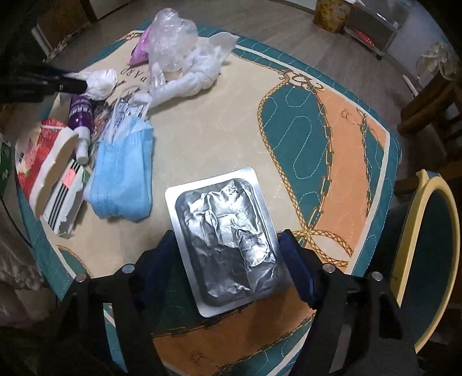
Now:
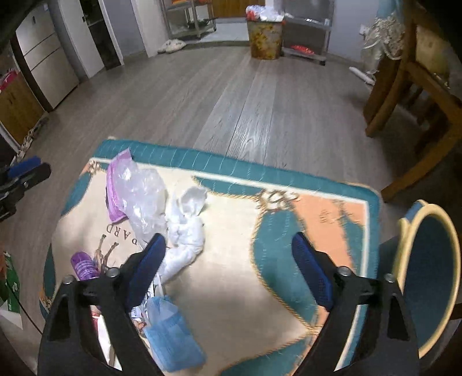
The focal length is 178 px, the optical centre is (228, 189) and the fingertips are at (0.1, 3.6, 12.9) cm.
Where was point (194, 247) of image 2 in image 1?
[203, 75]
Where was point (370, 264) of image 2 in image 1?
[385, 190]
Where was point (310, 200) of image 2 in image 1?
[334, 96]
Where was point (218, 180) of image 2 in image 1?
[249, 52]
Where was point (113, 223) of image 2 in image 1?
[130, 66]
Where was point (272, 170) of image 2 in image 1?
[302, 64]
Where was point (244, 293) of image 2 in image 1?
[239, 140]
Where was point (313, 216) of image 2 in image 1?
[335, 108]
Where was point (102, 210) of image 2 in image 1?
[123, 61]
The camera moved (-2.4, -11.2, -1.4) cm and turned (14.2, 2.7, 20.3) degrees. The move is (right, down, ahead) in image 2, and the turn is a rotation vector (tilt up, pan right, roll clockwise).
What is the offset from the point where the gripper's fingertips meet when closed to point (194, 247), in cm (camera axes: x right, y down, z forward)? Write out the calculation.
In image 1: (203, 75)
Lens distortion: too large to triangulate
Estimated depth ~ 17.3 cm
Right of the camera ~ -3.5 cm
Down from the camera ~ 5.9 cm
Offset = (right, down, depth) - fingertips = (-3.5, 5.9, 17.3) - (0.1, 3.6, 12.9) = (-3.6, 2.3, 4.4) cm
Would the fingertips close on that exact spot? no
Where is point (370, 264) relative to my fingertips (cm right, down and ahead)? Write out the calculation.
In image 1: (385, 190)
Lens distortion: too large to triangulate
Estimated depth ~ 15.0 cm
Right of the camera ~ 17.3 cm
Down from the camera ~ 9.2 cm
Offset = (right, down, depth) - fingertips = (17.3, 9.2, 15.0) - (0.1, 3.6, 12.9) = (17.2, 5.6, 2.1) cm
Would the fingertips close on that exact spot? no
